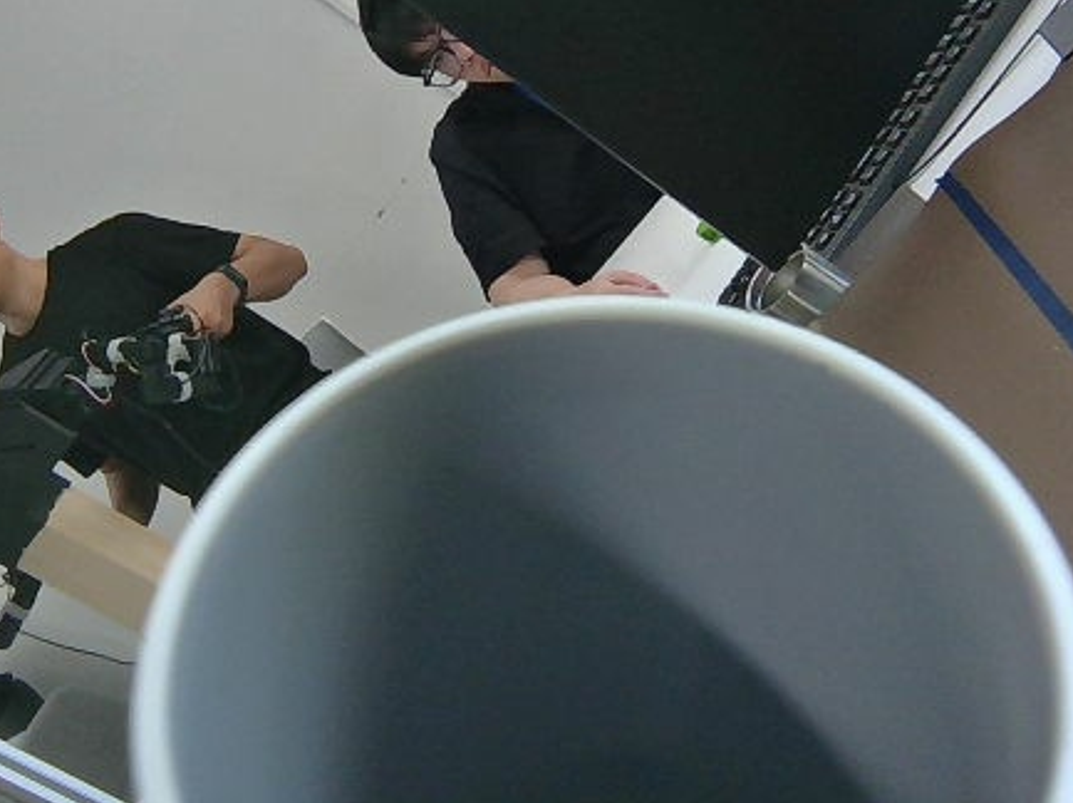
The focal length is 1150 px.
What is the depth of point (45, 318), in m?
1.86
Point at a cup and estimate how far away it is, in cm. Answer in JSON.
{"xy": [581, 571], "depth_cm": 15.1}
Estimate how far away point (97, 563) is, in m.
1.56
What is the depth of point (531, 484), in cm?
14.2
